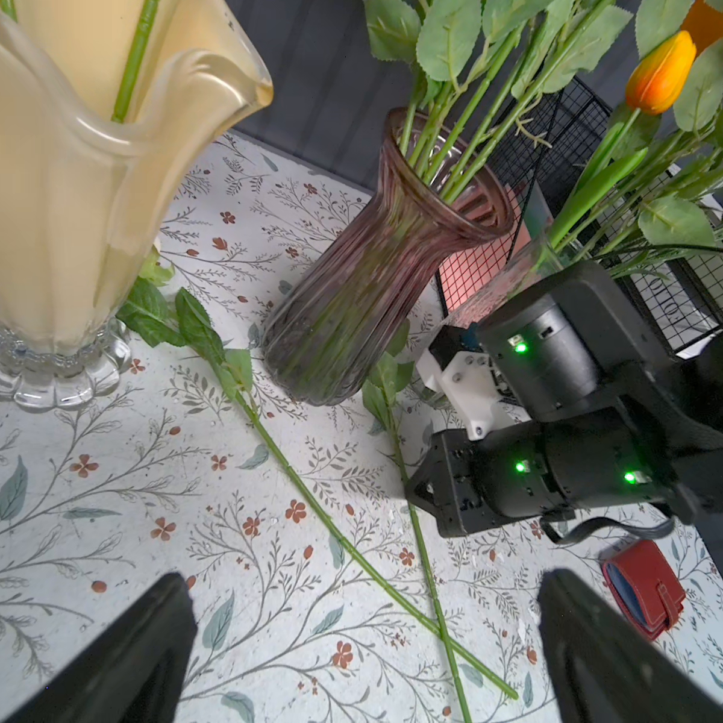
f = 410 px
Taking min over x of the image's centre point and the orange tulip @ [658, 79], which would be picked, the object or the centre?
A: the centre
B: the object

A: the centre

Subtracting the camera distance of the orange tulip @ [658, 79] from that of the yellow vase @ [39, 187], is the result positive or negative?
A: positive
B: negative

B: negative

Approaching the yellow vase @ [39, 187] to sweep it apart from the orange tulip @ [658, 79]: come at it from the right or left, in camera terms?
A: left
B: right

B: right

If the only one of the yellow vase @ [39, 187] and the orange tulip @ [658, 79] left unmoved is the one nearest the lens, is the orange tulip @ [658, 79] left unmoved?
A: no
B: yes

A: no

